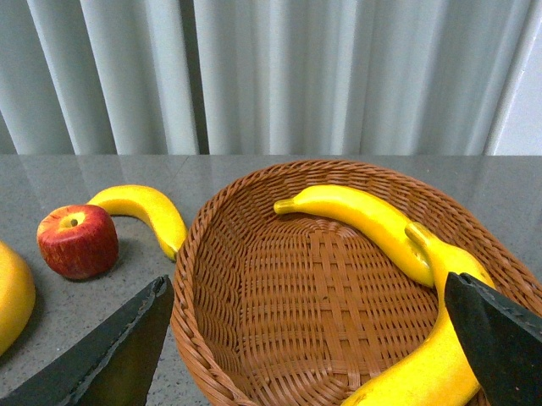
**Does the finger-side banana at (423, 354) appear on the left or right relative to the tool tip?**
right

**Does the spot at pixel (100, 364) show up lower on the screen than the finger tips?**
yes

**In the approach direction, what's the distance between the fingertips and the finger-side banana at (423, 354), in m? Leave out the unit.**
0.053

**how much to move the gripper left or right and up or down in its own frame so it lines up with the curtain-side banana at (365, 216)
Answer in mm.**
right: 90 and down: 118

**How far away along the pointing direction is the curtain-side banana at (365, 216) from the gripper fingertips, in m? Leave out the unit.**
0.228

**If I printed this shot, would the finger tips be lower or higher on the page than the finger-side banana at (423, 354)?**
higher

